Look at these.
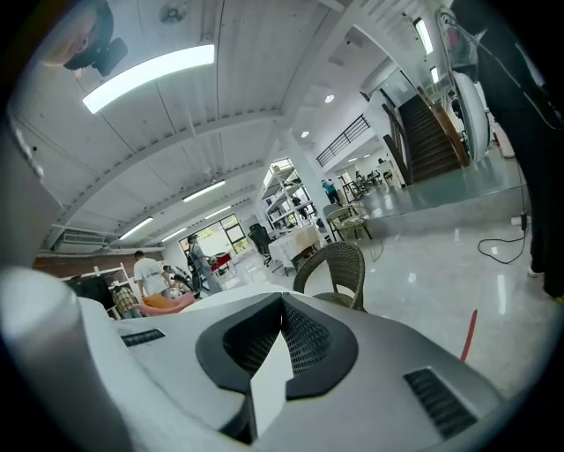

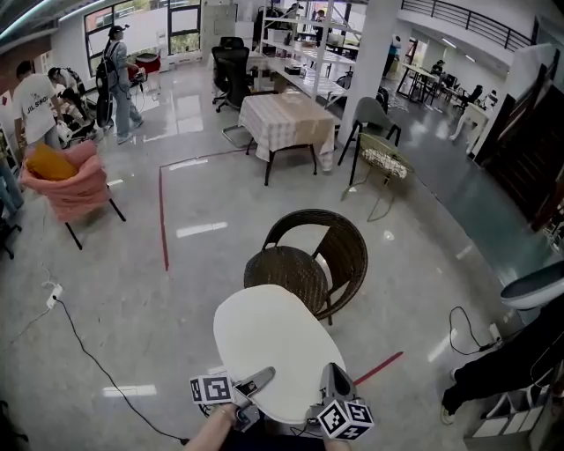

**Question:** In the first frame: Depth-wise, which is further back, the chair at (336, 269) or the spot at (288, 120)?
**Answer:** The spot at (288, 120)

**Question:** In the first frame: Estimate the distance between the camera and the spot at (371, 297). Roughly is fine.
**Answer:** 0.9 m

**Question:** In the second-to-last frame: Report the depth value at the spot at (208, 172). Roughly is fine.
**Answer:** 2.4 m

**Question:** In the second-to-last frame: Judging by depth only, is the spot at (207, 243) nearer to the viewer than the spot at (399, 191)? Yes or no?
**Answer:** No

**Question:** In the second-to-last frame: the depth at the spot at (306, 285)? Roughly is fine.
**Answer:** 1.5 m

